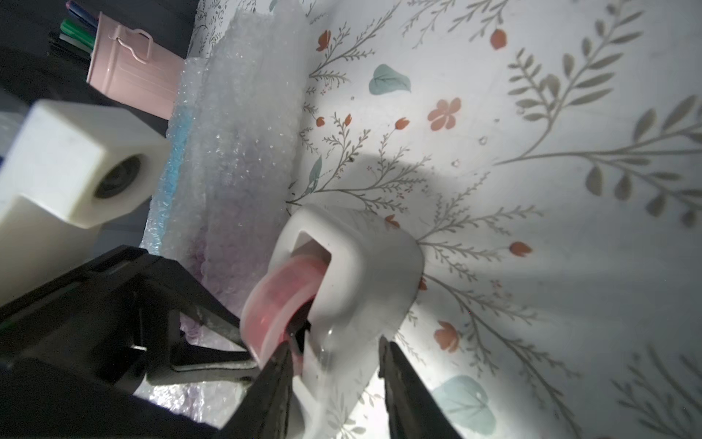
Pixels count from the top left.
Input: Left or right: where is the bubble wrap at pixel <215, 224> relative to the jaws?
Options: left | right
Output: left
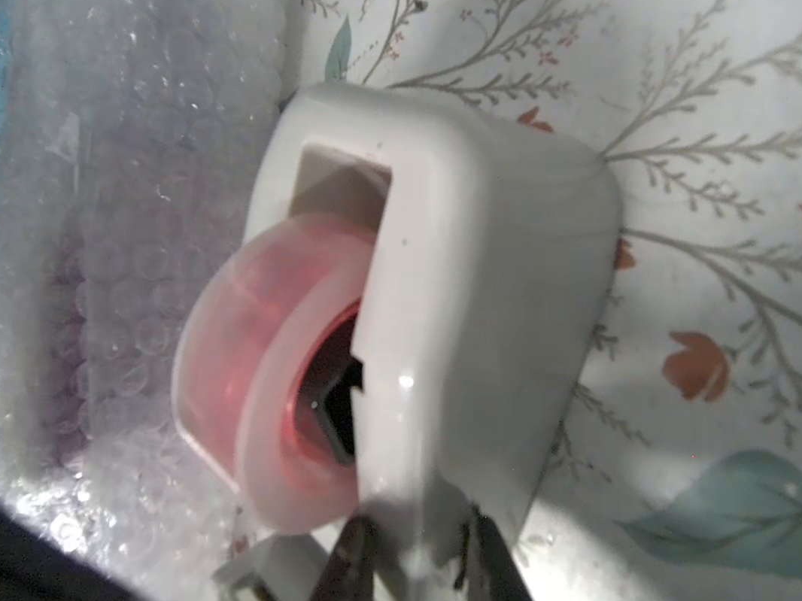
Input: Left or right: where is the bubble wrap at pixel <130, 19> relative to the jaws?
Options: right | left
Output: left
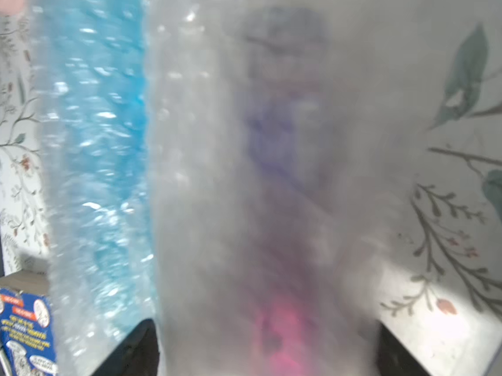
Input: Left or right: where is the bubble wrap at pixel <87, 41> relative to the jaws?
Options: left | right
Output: left
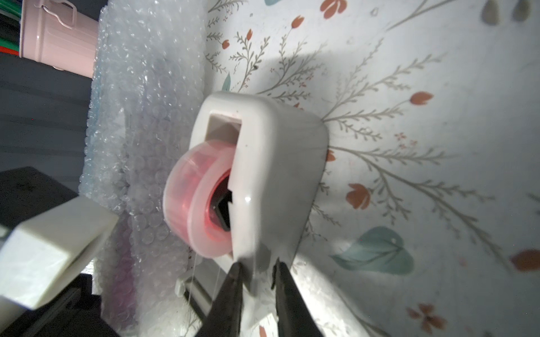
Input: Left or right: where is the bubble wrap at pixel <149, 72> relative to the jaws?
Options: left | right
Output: left
